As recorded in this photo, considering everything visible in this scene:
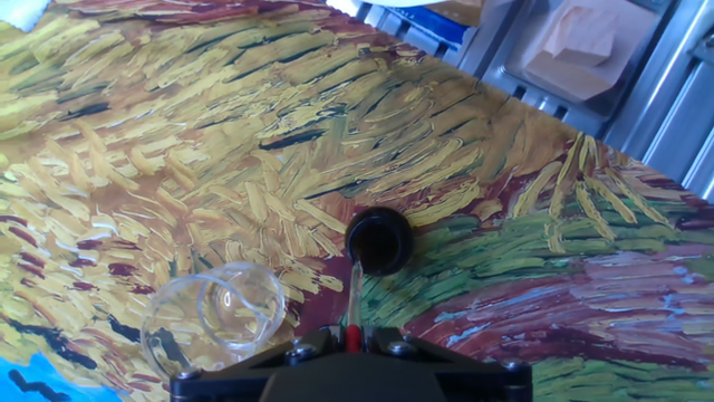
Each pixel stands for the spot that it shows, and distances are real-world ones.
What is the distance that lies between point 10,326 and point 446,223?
43.0 cm

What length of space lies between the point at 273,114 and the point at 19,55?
0.837 ft

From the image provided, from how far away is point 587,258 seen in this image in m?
0.447

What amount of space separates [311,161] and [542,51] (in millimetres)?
216

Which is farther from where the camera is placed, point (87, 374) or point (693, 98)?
point (87, 374)

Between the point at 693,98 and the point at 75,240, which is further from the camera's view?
the point at 75,240

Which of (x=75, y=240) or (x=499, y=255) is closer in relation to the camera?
(x=499, y=255)

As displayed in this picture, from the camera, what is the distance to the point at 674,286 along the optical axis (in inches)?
17.35

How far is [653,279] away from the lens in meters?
0.442

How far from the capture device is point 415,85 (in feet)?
1.504

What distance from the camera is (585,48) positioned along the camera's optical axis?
0.347 m

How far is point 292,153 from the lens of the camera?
18.44 inches

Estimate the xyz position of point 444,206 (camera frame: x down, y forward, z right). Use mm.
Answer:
(9, 457, 76)

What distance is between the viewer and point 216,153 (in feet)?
1.550

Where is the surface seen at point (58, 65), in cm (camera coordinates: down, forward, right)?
(-12.5, 48.4, -28.9)

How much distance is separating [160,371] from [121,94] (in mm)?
264

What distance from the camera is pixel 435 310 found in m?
0.458

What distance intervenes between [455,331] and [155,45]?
0.384m

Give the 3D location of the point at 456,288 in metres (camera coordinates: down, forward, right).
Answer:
(0.084, 0.457, 0.087)

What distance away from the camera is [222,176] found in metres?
0.473

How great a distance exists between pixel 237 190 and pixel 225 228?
37 mm
